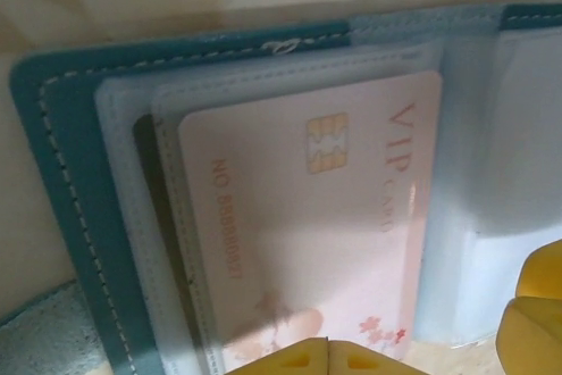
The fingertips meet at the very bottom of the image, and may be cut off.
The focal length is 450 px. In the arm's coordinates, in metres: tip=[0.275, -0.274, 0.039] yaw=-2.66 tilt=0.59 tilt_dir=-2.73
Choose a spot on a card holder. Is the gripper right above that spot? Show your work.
Card holder: at (72, 150)
Spot straight below the gripper: (295, 321)
Gap right in the picture ≈ -0.035 m
Gap up in the picture ≈ 0.049 m
Picture right, in the arm's axes = (cos(yaw), sin(yaw)) = (cos(-2.66), sin(-2.66)) = (-0.886, -0.463)
Picture up, in the arm's axes = (-sin(yaw), cos(yaw)) = (0.463, -0.886)
Move = gap right * picture right + gap up * picture up = -0.035 * (-0.886, -0.463) + 0.049 * (0.463, -0.886) = (0.054, -0.027) m
New position = tip + move = (0.275, -0.274) + (0.054, -0.027) = (0.329, -0.301) m
Length of the move = sqrt(0.054^2 + (-0.027)^2) = 0.060 m
Lined up (within 0.02 m)? 0.060 >= 0.02, so no
